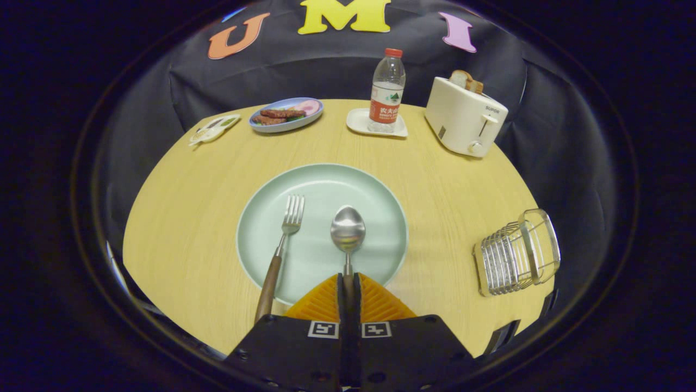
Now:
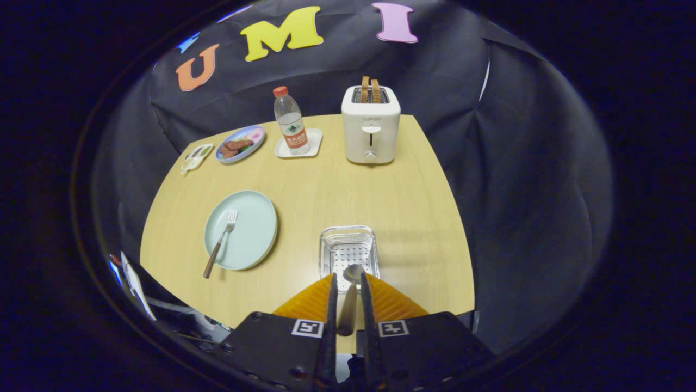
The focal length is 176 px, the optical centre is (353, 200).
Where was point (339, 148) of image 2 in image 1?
[428, 134]
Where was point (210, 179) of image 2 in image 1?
[236, 152]
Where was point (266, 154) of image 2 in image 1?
[331, 127]
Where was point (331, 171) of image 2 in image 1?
[432, 157]
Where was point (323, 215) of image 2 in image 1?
[449, 207]
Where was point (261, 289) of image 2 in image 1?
hidden
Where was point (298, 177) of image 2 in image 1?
[395, 158]
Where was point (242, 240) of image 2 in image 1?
[327, 246]
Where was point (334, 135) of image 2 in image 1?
[412, 121]
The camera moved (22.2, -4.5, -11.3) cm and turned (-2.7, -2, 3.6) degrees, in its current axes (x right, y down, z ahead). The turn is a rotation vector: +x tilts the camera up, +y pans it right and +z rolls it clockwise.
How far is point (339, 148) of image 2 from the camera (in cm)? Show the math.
In image 1: (428, 134)
Lens distortion: too large to triangulate
Depth ≈ 47.9 cm
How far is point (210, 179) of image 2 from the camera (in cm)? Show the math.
In image 1: (236, 152)
Lens distortion: too large to triangulate
Depth ≈ 44.4 cm
